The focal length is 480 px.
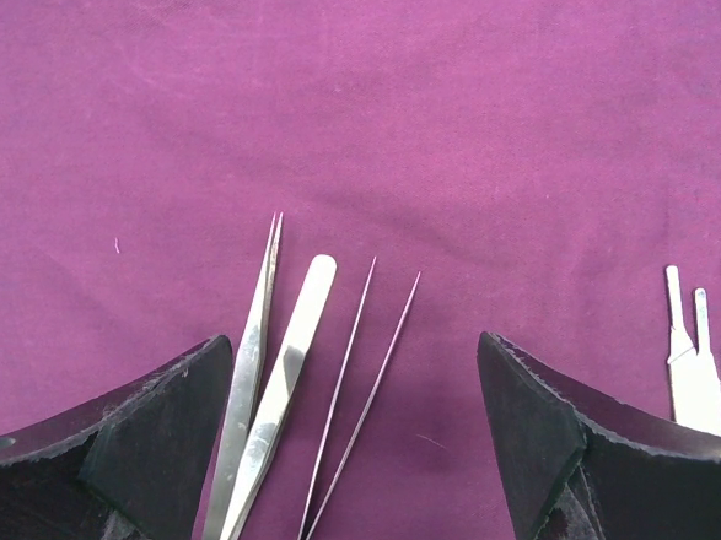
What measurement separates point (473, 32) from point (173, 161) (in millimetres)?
123

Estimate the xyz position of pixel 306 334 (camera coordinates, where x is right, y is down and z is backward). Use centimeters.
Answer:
(-2.0, 2.4, -17.8)

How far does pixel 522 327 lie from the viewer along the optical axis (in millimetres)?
172

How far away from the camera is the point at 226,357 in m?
0.144

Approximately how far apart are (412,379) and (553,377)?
7.7 centimetres

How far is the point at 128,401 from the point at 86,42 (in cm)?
16.2

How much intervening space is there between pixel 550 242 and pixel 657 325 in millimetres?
49

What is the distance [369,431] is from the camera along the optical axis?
178 millimetres

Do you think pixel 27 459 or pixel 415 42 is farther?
pixel 415 42

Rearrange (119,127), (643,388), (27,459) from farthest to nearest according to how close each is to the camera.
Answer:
(119,127) > (643,388) > (27,459)

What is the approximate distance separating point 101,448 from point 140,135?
143 millimetres

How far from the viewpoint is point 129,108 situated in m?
0.188

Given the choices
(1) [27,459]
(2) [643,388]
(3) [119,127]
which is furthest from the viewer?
(3) [119,127]

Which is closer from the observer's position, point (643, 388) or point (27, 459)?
point (27, 459)

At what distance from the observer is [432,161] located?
0.175 m

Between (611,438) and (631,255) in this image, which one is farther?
(631,255)

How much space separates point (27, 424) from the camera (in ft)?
0.632

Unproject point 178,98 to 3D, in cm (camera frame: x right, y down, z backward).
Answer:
(-7.0, -6.6, -18.6)

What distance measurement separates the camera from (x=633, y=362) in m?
0.168

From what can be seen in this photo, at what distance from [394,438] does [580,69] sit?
0.498 feet

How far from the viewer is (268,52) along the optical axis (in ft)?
0.597

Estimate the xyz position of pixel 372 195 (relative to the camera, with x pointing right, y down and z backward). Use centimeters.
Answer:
(0.5, -2.8, -17.8)

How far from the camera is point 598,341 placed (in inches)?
6.65
